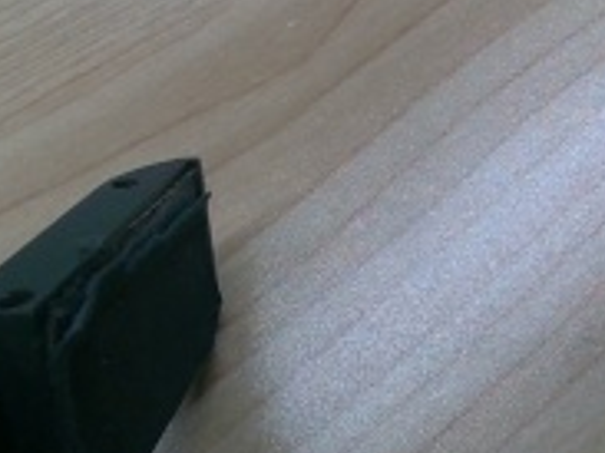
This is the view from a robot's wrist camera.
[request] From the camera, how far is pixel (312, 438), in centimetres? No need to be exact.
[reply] 10 centimeters.
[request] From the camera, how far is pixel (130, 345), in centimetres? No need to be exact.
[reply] 8 centimeters.
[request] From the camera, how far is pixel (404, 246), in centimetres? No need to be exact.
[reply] 11 centimeters.
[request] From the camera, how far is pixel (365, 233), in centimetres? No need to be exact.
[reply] 11 centimeters.
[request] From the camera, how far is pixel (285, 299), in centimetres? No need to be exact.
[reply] 11 centimeters.
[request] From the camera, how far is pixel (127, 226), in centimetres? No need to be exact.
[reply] 8 centimeters.
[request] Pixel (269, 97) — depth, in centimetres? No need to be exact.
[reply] 12 centimeters.
